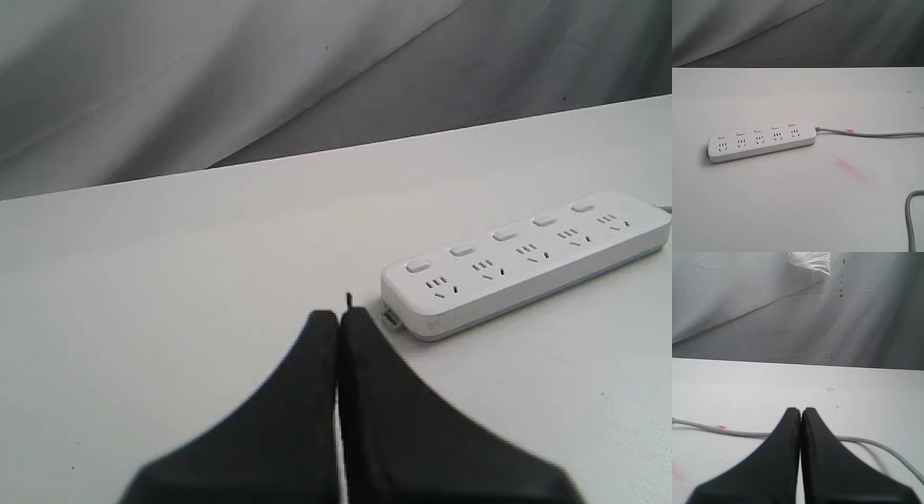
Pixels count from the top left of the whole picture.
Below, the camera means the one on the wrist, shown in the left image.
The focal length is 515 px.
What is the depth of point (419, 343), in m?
0.372
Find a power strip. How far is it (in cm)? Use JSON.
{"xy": [525, 261], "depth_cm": 38.9}
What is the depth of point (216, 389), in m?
0.354
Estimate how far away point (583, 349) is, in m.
0.355
